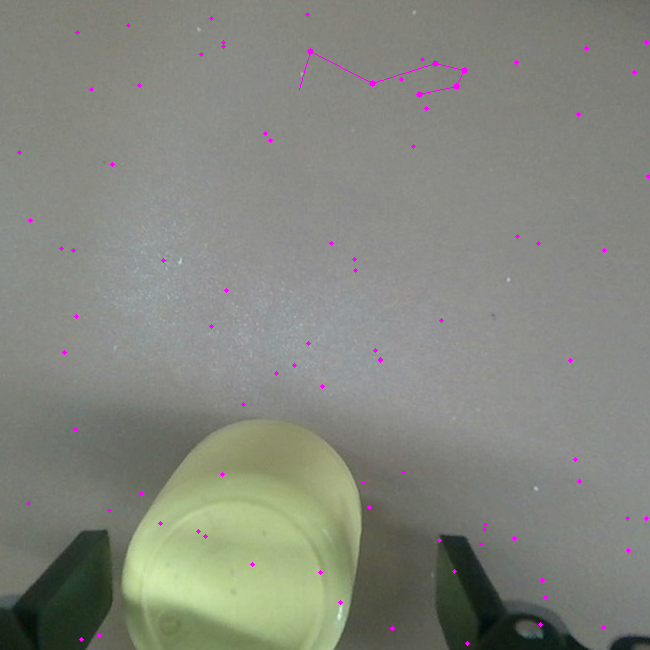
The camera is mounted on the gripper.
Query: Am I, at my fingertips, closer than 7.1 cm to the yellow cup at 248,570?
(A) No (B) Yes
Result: B
